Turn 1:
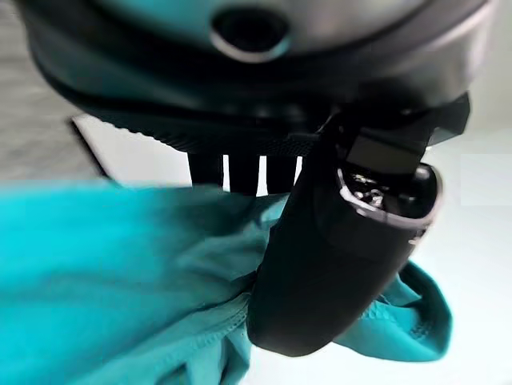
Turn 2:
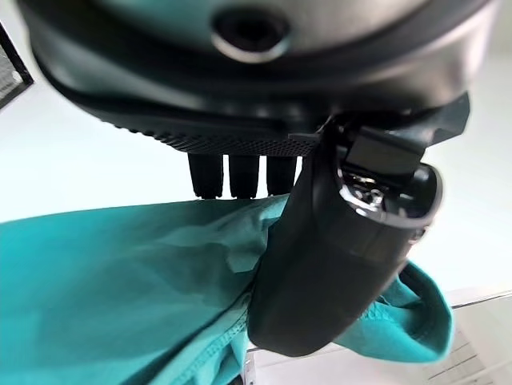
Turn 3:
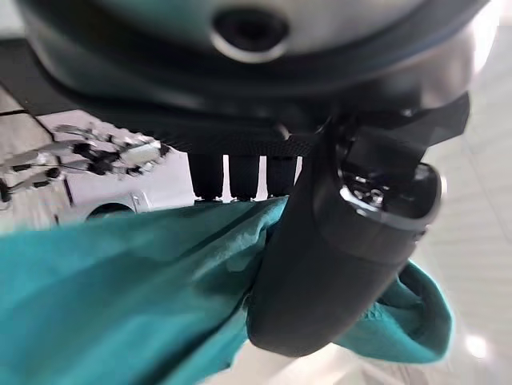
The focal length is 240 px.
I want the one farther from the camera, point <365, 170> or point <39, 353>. point <39, 353>
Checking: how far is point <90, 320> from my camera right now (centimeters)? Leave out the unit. 10.7
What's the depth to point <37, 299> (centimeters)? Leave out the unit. 9.4
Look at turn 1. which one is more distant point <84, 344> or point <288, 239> point <84, 344>
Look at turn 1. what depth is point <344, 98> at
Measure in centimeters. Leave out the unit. 5.4
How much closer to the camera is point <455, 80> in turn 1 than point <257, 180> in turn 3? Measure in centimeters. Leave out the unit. 8.5
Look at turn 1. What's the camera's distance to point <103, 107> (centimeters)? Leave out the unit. 6.1
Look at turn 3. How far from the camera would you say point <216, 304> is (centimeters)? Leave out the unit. 10.7
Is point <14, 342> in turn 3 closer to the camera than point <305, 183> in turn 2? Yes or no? No.
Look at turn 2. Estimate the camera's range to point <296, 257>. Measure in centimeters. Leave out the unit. 6.9
